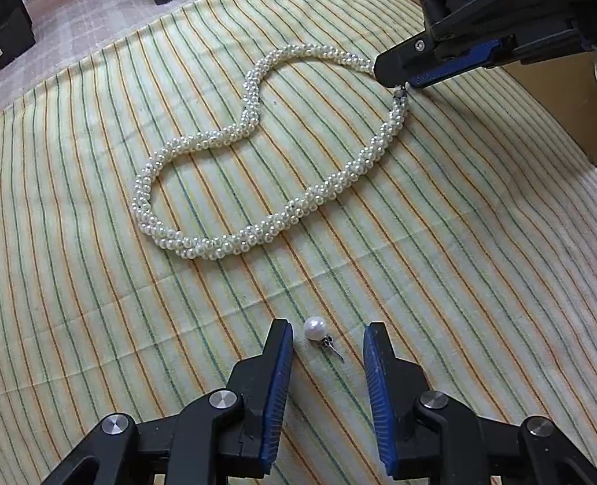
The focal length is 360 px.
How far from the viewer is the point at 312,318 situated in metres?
0.126

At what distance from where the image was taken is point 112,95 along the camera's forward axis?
177 millimetres

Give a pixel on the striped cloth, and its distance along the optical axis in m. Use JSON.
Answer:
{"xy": [34, 311], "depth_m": 0.125}

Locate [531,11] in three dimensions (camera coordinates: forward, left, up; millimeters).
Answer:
(74, -69, 71)

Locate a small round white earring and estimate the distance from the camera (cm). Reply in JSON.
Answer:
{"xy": [316, 329], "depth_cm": 12.4}

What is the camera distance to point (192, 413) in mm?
73

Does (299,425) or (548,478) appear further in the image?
(299,425)

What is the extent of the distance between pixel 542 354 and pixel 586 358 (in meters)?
0.031

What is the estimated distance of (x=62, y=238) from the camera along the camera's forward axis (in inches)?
5.52

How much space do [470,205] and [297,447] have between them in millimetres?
127

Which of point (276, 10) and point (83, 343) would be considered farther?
point (276, 10)

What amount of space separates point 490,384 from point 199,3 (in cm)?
29.2

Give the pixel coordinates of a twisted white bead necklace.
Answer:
[275,223]

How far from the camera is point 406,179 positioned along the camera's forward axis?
15.5cm

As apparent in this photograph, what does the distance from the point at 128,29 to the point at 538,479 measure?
319 millimetres

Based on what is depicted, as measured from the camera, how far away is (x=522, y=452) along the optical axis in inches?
2.26

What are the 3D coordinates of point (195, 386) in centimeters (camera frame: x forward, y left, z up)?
(11.8, 3.8, -5.2)

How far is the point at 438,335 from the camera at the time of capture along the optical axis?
12.7cm

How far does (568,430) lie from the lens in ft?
0.350

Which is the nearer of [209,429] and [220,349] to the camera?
[209,429]
